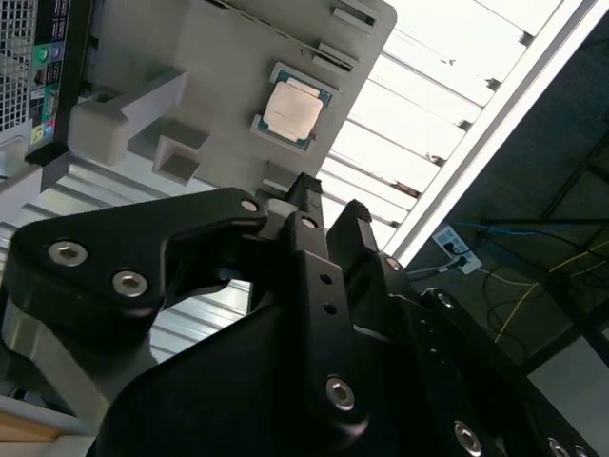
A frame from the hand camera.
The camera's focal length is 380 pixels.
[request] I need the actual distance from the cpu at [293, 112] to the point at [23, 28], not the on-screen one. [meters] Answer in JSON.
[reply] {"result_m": 0.198}
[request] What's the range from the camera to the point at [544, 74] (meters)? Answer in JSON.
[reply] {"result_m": 0.316}
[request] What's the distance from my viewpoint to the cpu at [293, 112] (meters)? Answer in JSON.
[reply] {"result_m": 0.322}
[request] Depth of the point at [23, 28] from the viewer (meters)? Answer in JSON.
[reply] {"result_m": 0.254}
